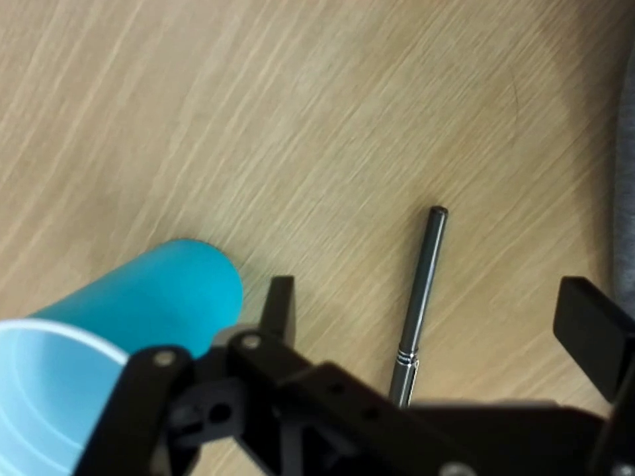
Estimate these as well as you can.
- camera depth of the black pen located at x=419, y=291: 9.8 inches.
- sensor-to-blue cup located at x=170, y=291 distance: 8.5 inches.
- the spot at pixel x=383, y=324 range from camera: 10.6 inches.
